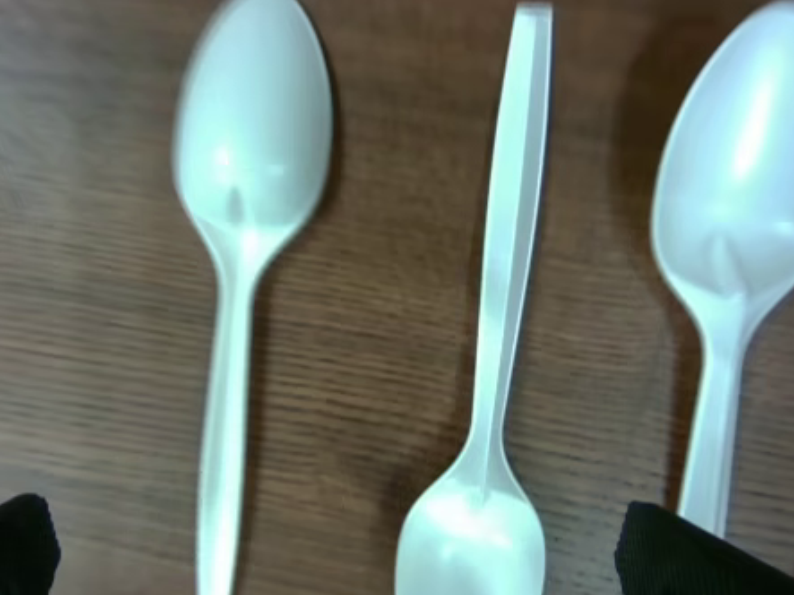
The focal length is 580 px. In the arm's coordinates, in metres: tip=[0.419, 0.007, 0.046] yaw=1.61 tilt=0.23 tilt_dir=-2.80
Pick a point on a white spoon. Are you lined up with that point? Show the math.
White spoon: pixel (760, 155)
Going straight down, the gripper lands at: (351, 400)
Gap right in the image ≈ 0.083 m
Gap up in the image ≈ 0.062 m
Image right, in the arm's axes = (cos(yaw), sin(yaw)) = (cos(1.61), sin(1.61)) = (-0.039, 0.999)
Image up, in the arm's axes = (-sin(yaw), cos(yaw)) = (-0.999, -0.039)
Move = gap right · image right + gap up · image up = 0.083 · (-0.039, 0.999) + 0.062 · (-0.999, -0.039) = (-0.065, 0.080) m
Target = tip + move = (0.419, 0.007) + (-0.065, 0.080) = (0.354, 0.087) m
Length of the move = √((-0.065)² + 0.080²) = 0.103 m
Lined up (within 0.02 m)? 0.103 ≥ 0.02, so no
